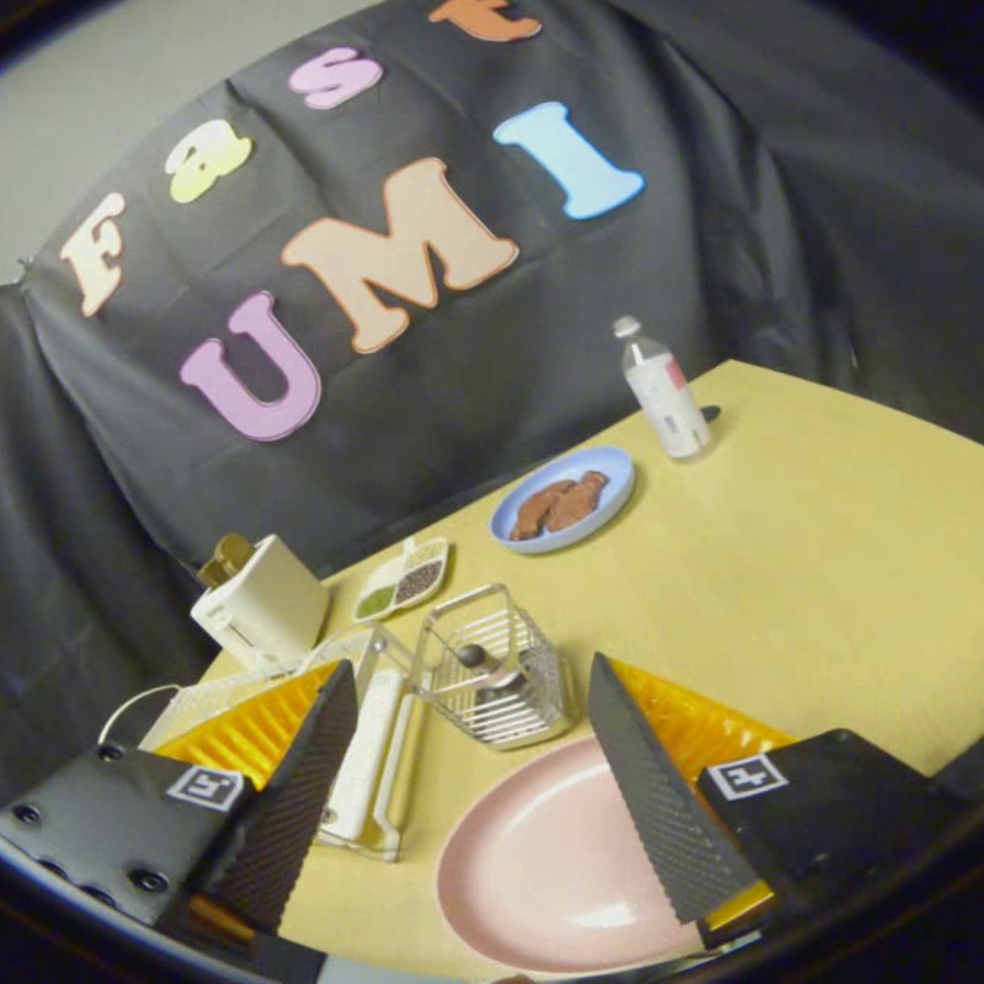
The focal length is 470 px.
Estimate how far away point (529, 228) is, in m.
0.692
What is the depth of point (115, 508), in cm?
86.8
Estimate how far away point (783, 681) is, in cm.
22.4
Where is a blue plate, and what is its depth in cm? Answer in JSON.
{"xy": [608, 459], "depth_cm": 61.1}
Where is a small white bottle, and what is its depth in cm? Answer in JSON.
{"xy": [652, 371], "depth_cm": 46.4}
